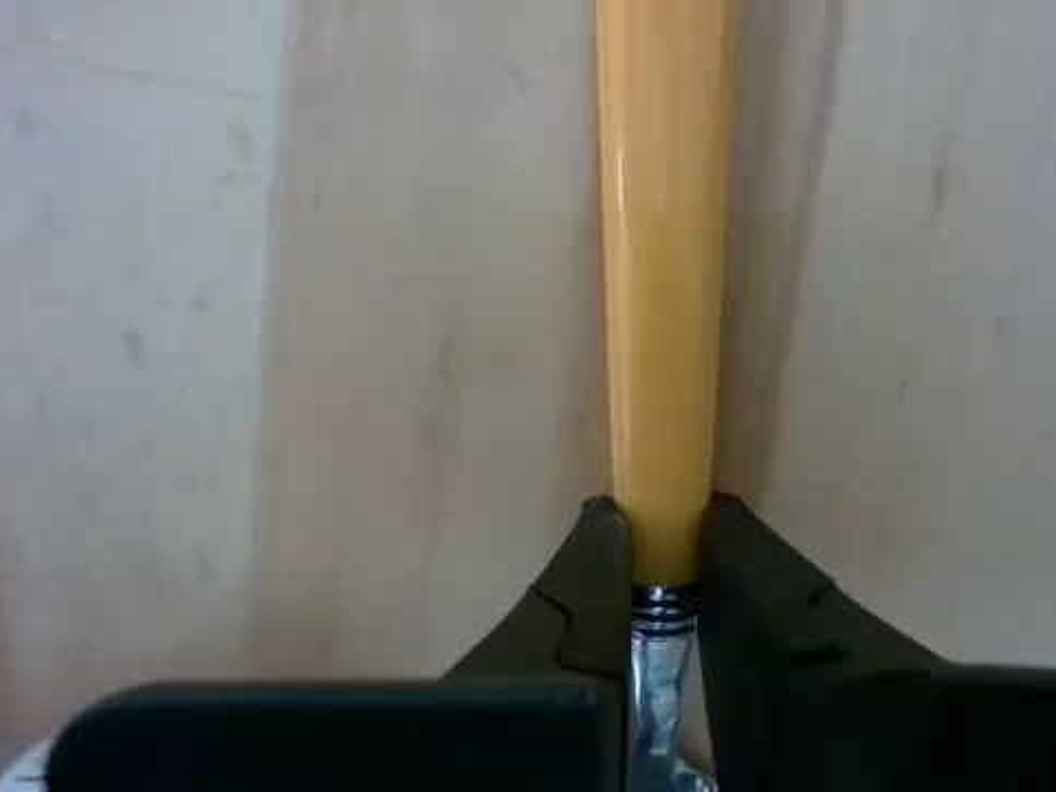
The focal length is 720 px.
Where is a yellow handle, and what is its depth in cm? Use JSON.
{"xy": [663, 36], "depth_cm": 9.0}
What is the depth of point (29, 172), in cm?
9.7
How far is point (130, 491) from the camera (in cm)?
10.6
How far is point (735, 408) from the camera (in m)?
0.11
